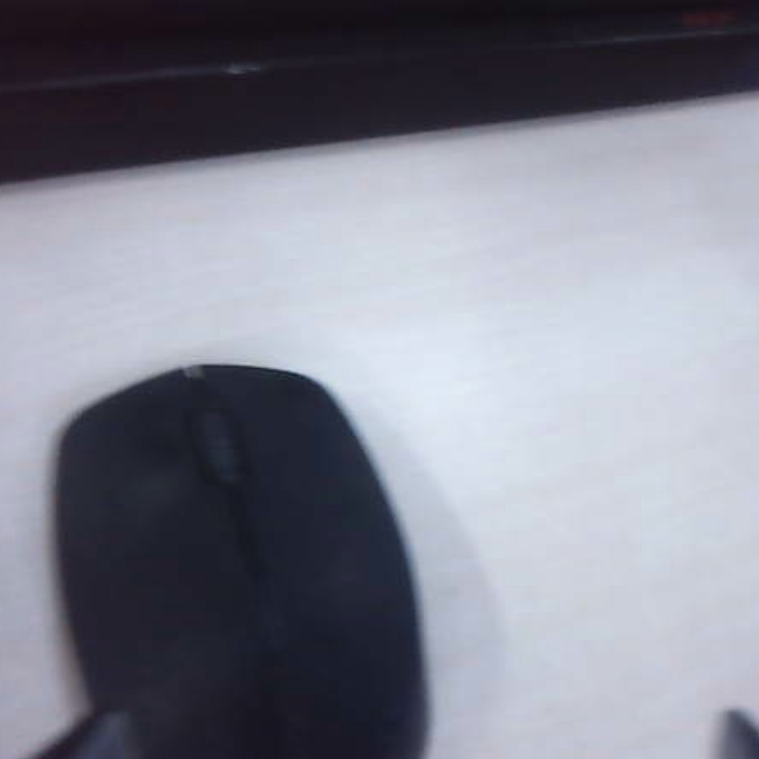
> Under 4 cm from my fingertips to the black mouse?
No.
